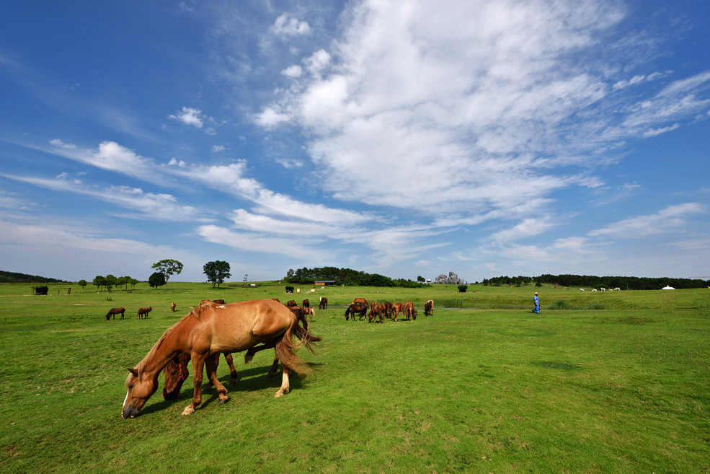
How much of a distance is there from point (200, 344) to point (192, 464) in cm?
307

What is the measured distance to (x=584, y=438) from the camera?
15.6 feet

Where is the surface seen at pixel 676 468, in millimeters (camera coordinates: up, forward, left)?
(-3271, 3900, -4545)

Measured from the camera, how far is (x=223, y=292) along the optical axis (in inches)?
2918

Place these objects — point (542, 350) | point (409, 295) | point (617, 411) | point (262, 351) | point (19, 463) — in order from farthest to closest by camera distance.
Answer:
point (409, 295), point (262, 351), point (542, 350), point (617, 411), point (19, 463)

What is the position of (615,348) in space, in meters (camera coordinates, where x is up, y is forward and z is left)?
(-4.37, 10.78, -10.17)

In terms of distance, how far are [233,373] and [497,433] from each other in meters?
7.52

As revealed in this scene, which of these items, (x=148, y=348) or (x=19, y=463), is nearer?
(x=19, y=463)

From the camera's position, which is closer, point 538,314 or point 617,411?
point 617,411

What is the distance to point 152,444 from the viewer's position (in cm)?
523

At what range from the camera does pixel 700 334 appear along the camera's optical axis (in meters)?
12.6

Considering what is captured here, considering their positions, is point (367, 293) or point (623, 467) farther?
point (367, 293)

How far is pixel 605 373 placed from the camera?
26.2 feet

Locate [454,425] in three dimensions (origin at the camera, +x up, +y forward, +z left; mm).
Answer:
(-3673, 5387, -1942)

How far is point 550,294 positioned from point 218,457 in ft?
196

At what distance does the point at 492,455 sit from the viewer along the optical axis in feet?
14.5

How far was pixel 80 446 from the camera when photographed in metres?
5.29

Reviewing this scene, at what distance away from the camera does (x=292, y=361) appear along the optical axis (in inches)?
305

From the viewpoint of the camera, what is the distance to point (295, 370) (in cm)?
759

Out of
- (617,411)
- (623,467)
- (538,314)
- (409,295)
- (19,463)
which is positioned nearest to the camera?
(623,467)

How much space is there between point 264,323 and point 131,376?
3.22 metres

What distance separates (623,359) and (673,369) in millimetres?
1329

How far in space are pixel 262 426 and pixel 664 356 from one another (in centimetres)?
1290
